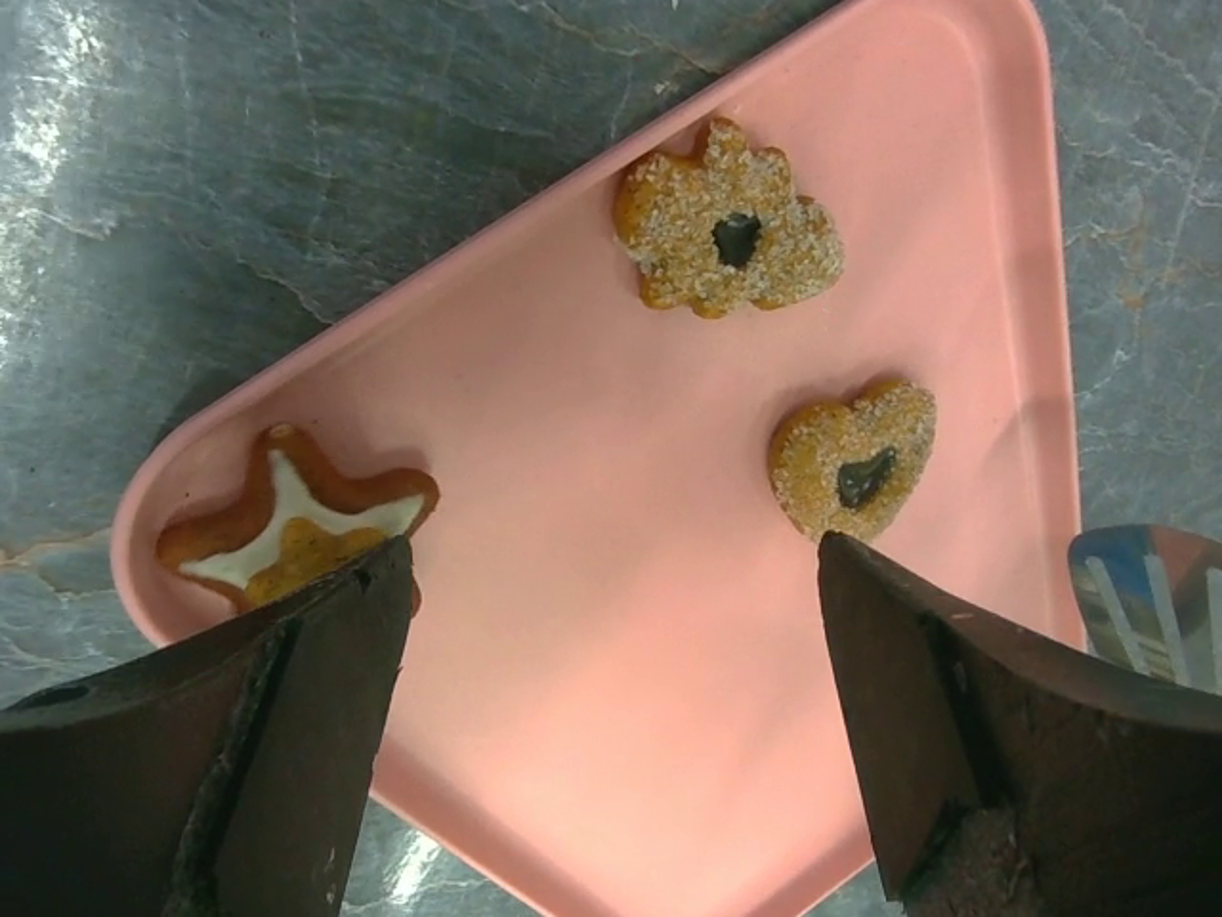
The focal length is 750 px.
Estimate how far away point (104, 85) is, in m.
0.11
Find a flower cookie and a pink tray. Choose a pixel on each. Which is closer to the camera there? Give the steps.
Flower cookie: at (718, 234), depth ~ 15.0 cm
Pink tray: at (617, 734), depth ~ 22.6 cm
Depths: 15.0 < 22.6
Answer: flower cookie
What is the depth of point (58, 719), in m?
0.06
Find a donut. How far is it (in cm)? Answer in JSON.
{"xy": [846, 463], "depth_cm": 19.6}
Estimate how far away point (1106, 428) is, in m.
0.26
